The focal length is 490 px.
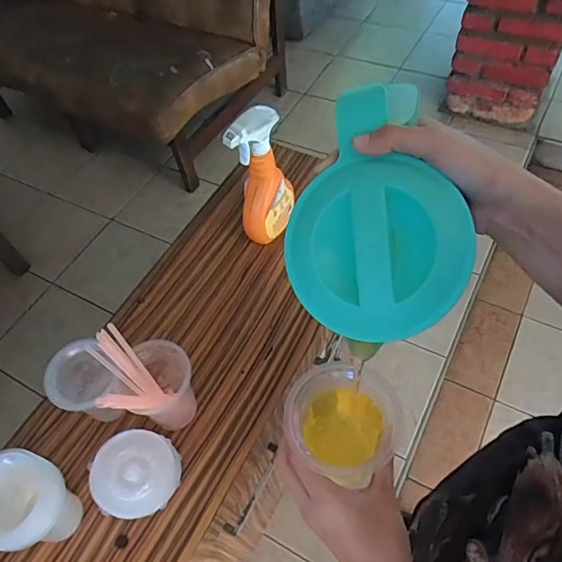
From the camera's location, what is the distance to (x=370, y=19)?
208.8 centimetres

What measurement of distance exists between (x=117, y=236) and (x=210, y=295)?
87.7cm

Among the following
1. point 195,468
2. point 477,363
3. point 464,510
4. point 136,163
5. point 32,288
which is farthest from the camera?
point 136,163

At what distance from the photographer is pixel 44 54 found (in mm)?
1510

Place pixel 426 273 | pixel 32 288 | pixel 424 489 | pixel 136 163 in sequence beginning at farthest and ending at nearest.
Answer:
pixel 136 163, pixel 32 288, pixel 424 489, pixel 426 273

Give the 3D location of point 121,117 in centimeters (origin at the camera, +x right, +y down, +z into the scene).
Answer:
(-47.5, -48.7, 144.9)

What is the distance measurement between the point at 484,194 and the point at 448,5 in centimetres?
232.3

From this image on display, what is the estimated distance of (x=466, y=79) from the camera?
166.2 centimetres

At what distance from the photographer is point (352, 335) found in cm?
32.1

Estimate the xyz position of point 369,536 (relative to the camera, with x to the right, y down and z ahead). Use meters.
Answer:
(0.061, 0.176, 0.337)

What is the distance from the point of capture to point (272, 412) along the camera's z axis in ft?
2.172

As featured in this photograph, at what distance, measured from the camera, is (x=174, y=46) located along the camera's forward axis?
1.488 m

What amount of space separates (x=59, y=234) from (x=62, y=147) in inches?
25.16

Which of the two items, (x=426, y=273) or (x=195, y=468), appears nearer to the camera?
(x=426, y=273)

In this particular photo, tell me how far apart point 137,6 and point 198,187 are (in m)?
0.676

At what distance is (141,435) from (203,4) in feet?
4.736

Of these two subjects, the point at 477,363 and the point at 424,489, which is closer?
the point at 424,489

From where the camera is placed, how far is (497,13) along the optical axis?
57.57 inches

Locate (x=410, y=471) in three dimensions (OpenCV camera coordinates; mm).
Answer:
(327, 481, 1230)

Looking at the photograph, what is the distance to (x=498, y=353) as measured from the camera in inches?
54.69

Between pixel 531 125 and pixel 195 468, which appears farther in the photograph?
pixel 531 125

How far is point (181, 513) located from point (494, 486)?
1.224 feet

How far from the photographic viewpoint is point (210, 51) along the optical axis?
1.512 meters
